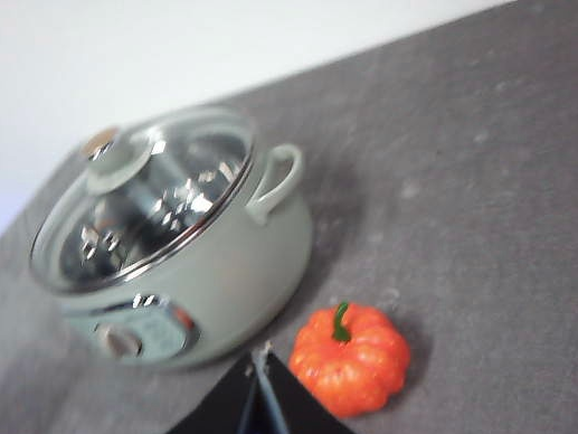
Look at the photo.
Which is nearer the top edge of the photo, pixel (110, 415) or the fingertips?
The fingertips

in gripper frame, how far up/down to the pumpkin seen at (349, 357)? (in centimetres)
10.6 centimetres down

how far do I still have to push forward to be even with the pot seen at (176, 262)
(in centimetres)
About 23.1 centimetres

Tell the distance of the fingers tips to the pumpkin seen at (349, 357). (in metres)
About 0.215 metres

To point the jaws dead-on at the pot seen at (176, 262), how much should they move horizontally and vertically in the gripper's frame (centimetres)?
6.0 centimetres left and 5.8 centimetres down

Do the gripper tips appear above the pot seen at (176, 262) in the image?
No

